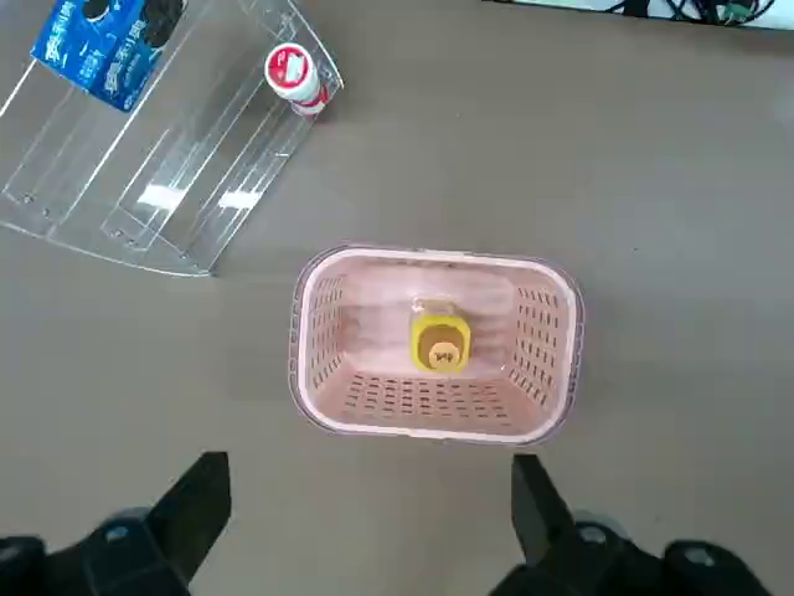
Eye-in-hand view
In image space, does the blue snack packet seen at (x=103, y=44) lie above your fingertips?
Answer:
yes
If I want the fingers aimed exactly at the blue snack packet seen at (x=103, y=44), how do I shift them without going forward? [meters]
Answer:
0.236 m left, 0.231 m up
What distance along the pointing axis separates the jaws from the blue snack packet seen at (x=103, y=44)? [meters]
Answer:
0.258 m
